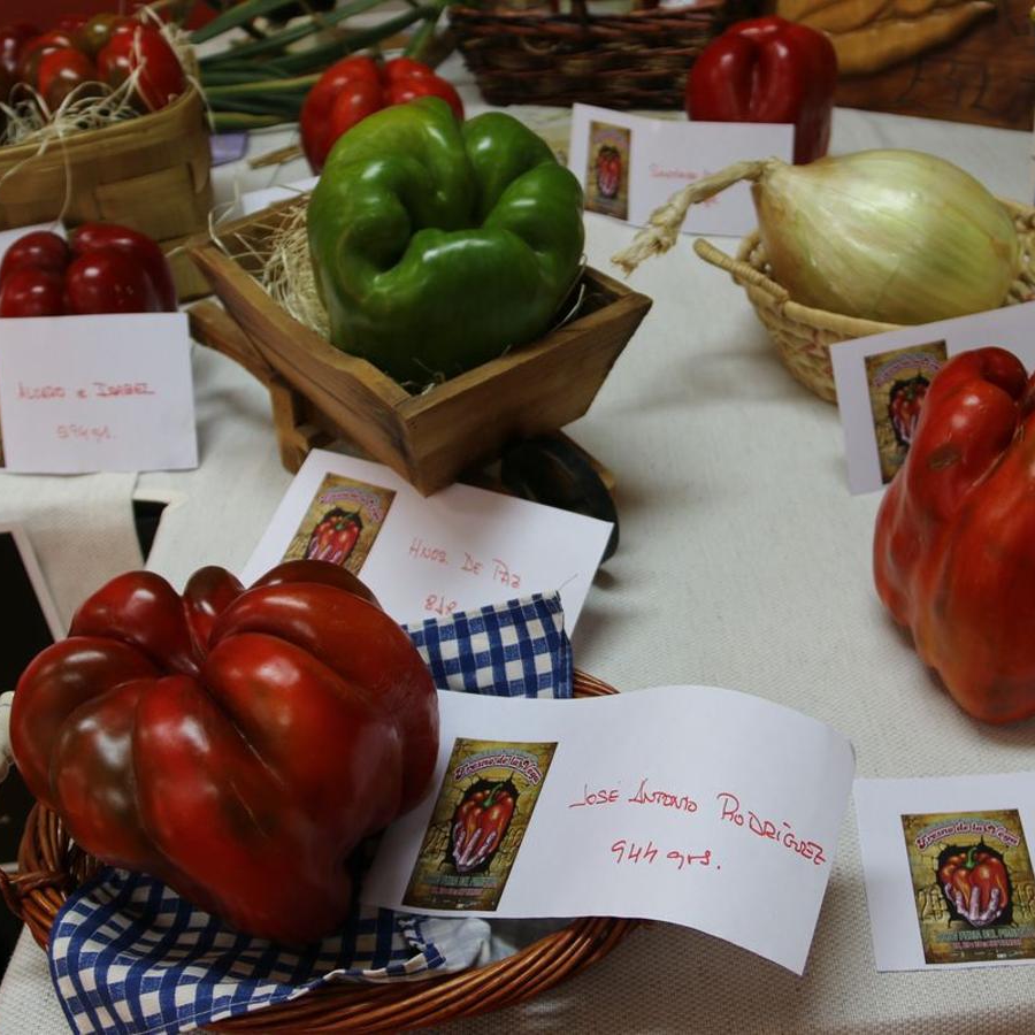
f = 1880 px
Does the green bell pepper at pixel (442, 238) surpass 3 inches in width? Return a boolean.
true
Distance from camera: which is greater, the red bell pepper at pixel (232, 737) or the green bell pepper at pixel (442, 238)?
The more distant is the green bell pepper.
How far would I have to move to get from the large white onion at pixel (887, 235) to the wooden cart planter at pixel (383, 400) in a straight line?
Around 12.6 inches.
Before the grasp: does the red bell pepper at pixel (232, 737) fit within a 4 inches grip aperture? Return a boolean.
false
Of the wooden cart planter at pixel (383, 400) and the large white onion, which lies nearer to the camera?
It looks like the wooden cart planter is nearer.
